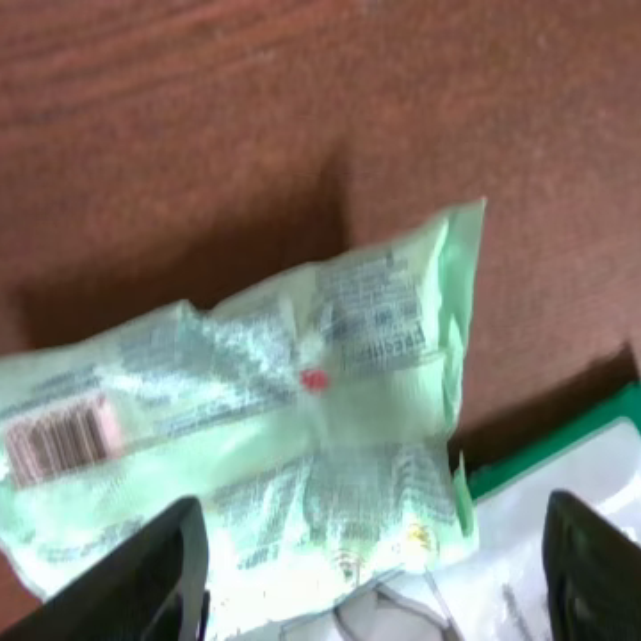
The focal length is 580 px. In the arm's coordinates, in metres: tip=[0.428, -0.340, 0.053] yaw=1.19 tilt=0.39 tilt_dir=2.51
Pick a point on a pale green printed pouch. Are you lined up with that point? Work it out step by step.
Pale green printed pouch: at (264, 399)
Going straight down, the gripper lands at: (365, 486)
Offset right in the image ~ -0.020 m
Offset up in the image ~ 0.016 m
Image right, in the arm's axes = (cos(yaw), sin(yaw)) = (cos(1.19), sin(1.19)) = (0.372, 0.928)
Image up, in the arm's axes = (-sin(yaw), cos(yaw)) = (-0.928, 0.372)
Move = offset right * image right + offset up * image up = -0.020 * (0.372, 0.928) + 0.016 * (-0.928, 0.372) = (-0.022, -0.013) m
Target = tip + move = (0.428, -0.340) + (-0.022, -0.013) = (0.406, -0.353) m
Length of the move = sqrt((-0.022)**2 + (-0.013)**2) = 0.026 m
Lined up (within 0.02 m)? 0.026 >= 0.02, so no
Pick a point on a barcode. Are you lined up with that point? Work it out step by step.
Barcode: at (54, 442)
Going straight down, the gripper lands at: (365, 486)
Offset right in the image ~ -0.063 m
Offset up in the image ~ 0.006 m
Image right, in the arm's axes = (cos(yaw), sin(yaw)) = (cos(1.19), sin(1.19)) = (0.372, 0.928)
Image up, in the arm's axes = (-sin(yaw), cos(yaw)) = (-0.928, 0.372)
Move = offset right * image right + offset up * image up = -0.063 * (0.372, 0.928) + 0.006 * (-0.928, 0.372) = (-0.029, -0.056) m
Target = tip + move = (0.428, -0.340) + (-0.029, -0.056) = (0.399, -0.396) m
Length of the move = sqrt((-0.029)**2 + (-0.056)**2) = 0.063 m
Lined up (within 0.02 m)? 0.063 >= 0.02, so no
